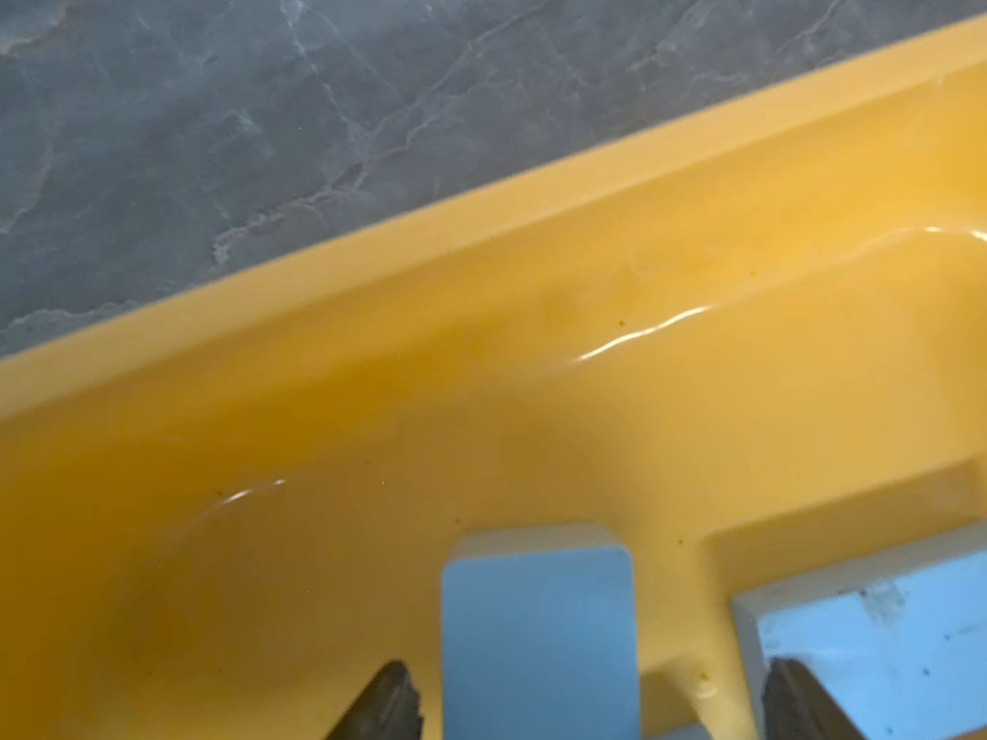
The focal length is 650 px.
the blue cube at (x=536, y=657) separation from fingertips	0.01 metres
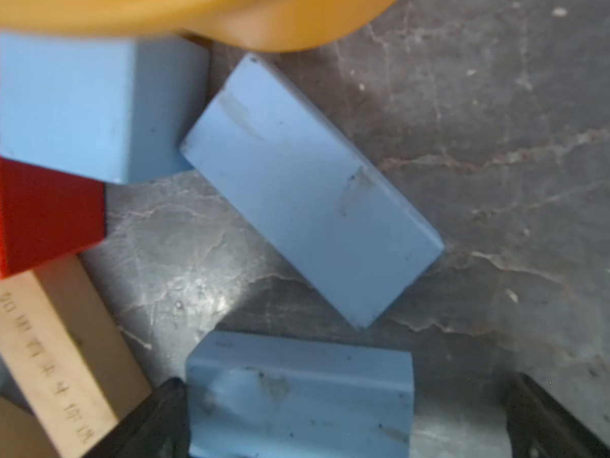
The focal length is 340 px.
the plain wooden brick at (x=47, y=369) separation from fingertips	0.09 metres
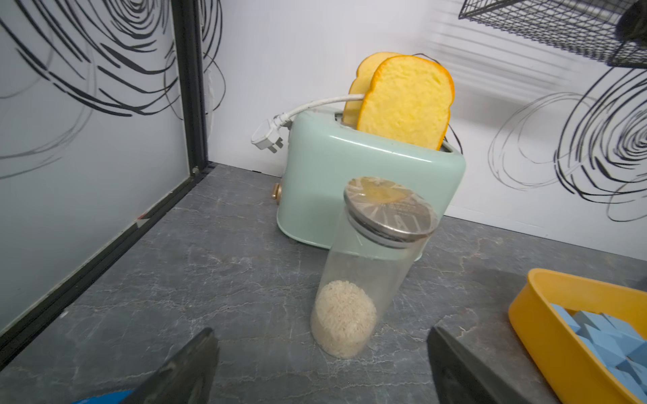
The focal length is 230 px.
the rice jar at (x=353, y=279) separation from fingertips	0.08 metres
